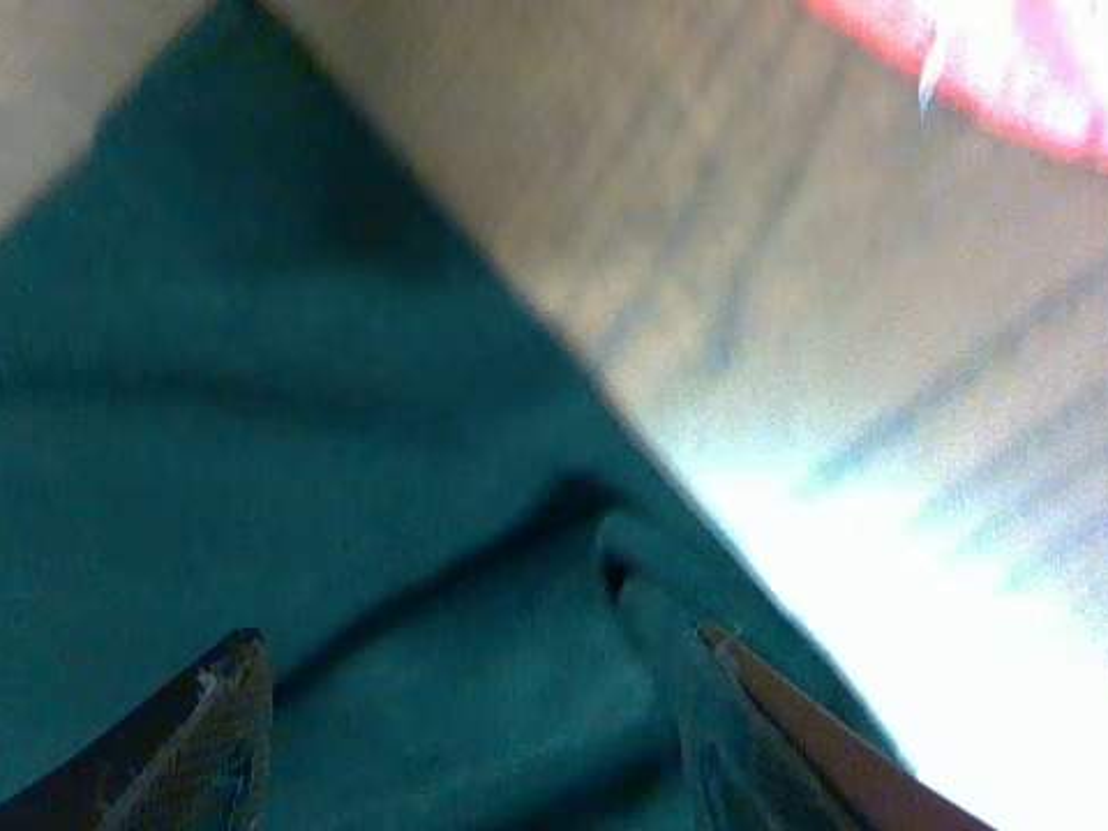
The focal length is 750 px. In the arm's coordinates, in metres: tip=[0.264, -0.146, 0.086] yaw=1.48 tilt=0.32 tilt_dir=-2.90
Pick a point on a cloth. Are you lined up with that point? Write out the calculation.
Cloth: at (1079, 72)
Going straight down, the gripper lands at: (512, 500)
Offset right in the image ~ 0.116 m
Offset up in the image ~ 0.096 m
Image right, in the arm's axes = (cos(yaw), sin(yaw)) = (cos(1.48), sin(1.48)) = (0.091, 0.996)
Image up, in the arm's axes = (-sin(yaw), cos(yaw)) = (-0.996, 0.091)
Move = offset right * image right + offset up * image up = 0.116 * (0.091, 0.996) + 0.096 * (-0.996, 0.091) = (-0.085, 0.124) m
Goal = tip + move = (0.264, -0.146) + (-0.085, 0.124) = (0.179, -0.022) m
Distance to move = sqrt((-0.085)**2 + 0.124**2) = 0.150 m
Lined up (within 0.02 m)? 0.150 >= 0.02, so no
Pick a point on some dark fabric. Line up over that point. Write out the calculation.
Dark fabric: at (227, 418)
Going straight down, the gripper lands at: (512, 500)
Offset right in the image ~ -0.075 m
Offset up in the image ~ 0.019 m
Image right, in the arm's axes = (cos(yaw), sin(yaw)) = (cos(1.48), sin(1.48)) = (0.091, 0.996)
Image up, in the arm's axes = (-sin(yaw), cos(yaw)) = (-0.996, 0.091)
Move = offset right * image right + offset up * image up = -0.075 * (0.091, 0.996) + 0.019 * (-0.996, 0.091) = (-0.026, -0.073) m
Goal = tip + move = (0.264, -0.146) + (-0.026, -0.073) = (0.238, -0.219) m
Distance to move = sqrt((-0.026)**2 + (-0.073)**2) = 0.077 m
Lined up to begin with (within 0.02 m)? 0.077 >= 0.02, so no
